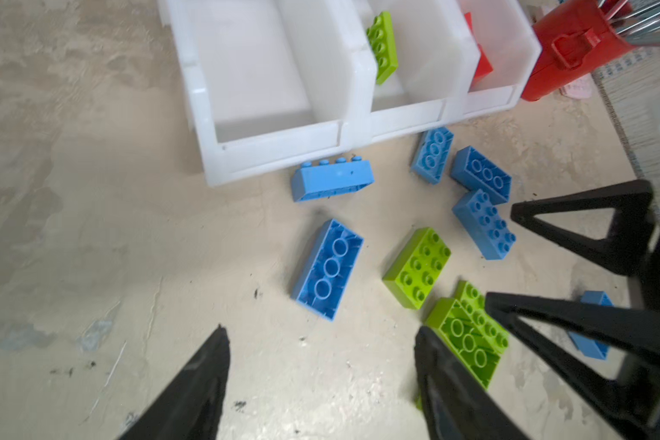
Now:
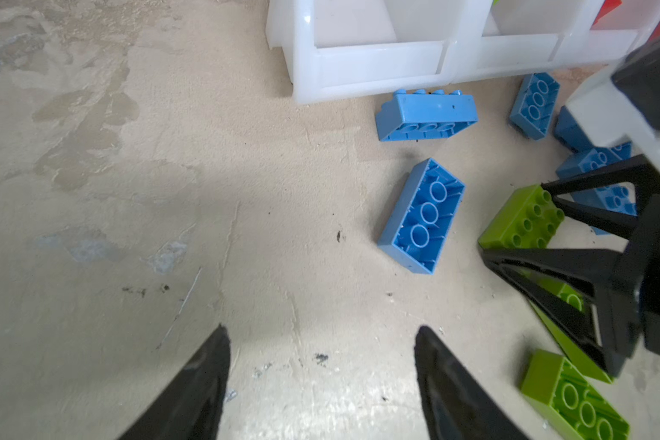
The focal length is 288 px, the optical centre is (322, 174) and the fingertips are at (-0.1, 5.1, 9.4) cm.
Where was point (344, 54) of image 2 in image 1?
[248, 145]
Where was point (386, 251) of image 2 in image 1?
[296, 303]
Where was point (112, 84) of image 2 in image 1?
[35, 180]
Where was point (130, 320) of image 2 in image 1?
[58, 399]
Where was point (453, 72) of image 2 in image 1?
[351, 143]
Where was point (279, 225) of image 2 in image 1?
[200, 291]
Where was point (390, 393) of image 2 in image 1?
[302, 425]
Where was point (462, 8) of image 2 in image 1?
[348, 98]
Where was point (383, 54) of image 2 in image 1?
[283, 139]
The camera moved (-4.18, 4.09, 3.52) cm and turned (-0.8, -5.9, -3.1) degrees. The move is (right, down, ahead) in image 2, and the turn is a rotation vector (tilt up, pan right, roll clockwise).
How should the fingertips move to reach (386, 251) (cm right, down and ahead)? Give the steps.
Match in image 1: (296, 303)
Lens distortion: small
Corrected for the turn = (296, 303) rotated by (0.8, 5.9, 3.1) degrees = (319, 297)
Shift in x = 319 - 386 = -67 px
Pixels from centre = 319 - 322 = -3 px
Depth = (focal length * move right - pixels from centre * move ahead) / shift = (288 * (-4.18) - (-3) * 3.52) / (-67) = (-1203.84 - (-10.56)) / (-67) = -1193.28 / (-67) = 17.8 cm
Right of the camera: about 3.9 cm
Down from the camera: about 4.5 cm
Offset = (right, down, depth) - fingertips = (3.9, 4.5, 17.8) - (-0.1, 5.1, 9.4) = (4.0, -0.6, 8.4) cm
If I closed now, would that point be between the fingertips? no
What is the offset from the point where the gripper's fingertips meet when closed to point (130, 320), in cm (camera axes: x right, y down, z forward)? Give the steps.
Match in image 1: (58, 399)
Lens distortion: small, but non-square pixels can throw off triangulation
Depth by eye: about 14.3 cm
Right of the camera: about -9.5 cm
Down from the camera: about 6.8 cm
Offset = (right, down, depth) - fingertips = (-9.5, 6.8, 14.3) - (-0.1, 5.1, 9.4) = (-9.4, 1.7, 4.9) cm
If I closed now, would that point be between the fingertips? no
